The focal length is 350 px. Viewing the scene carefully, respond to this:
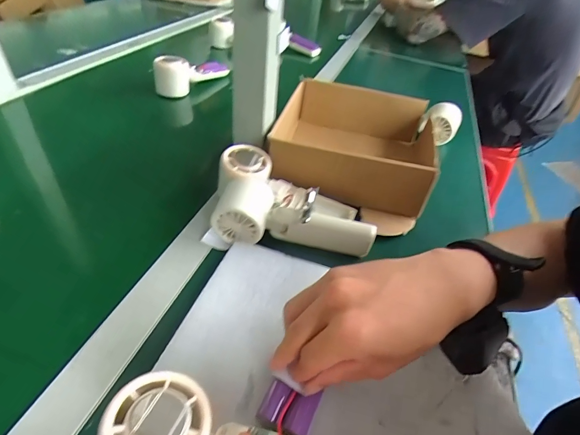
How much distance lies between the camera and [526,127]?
1.183 meters

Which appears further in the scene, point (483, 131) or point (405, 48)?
point (483, 131)

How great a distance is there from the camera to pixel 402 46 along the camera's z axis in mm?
1067

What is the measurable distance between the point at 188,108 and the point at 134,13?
1.038 m

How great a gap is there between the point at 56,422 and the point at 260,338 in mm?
152

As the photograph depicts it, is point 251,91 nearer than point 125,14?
Yes

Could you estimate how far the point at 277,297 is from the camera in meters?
0.324

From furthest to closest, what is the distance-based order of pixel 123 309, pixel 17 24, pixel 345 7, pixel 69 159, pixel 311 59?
1. pixel 345 7
2. pixel 17 24
3. pixel 311 59
4. pixel 69 159
5. pixel 123 309

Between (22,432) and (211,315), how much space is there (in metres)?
0.144

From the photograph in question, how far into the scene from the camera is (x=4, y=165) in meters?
0.605

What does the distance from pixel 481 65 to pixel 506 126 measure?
296mm

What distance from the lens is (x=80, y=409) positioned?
252 millimetres

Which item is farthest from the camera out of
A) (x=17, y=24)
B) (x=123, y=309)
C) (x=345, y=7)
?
(x=345, y=7)

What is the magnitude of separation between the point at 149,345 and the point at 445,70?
3.466ft

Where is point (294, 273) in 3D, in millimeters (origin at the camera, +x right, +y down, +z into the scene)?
(5, 55, 344)

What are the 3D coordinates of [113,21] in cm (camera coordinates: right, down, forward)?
(-68.9, -76.6, 138.3)

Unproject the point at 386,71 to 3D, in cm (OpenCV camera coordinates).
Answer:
(27.7, -42.0, 101.1)

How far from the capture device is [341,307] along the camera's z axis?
0.665 feet

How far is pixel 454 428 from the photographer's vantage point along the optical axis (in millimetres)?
251

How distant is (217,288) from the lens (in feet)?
1.075

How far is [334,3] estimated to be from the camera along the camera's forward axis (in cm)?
159.8

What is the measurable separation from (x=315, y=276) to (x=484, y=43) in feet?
3.955

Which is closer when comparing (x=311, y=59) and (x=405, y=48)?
(x=311, y=59)
